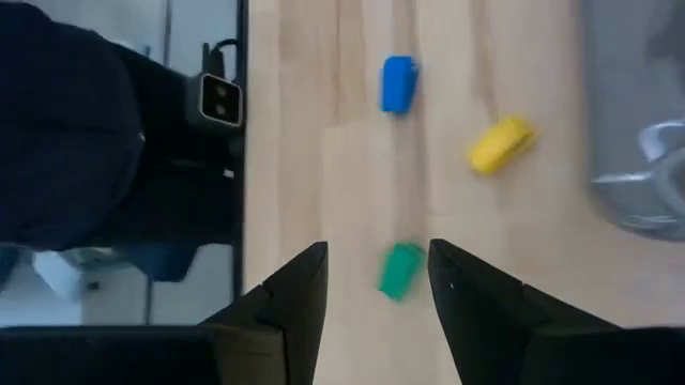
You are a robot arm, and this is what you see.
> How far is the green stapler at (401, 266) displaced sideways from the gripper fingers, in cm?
2.6cm right
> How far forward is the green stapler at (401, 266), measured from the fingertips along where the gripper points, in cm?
9.7cm
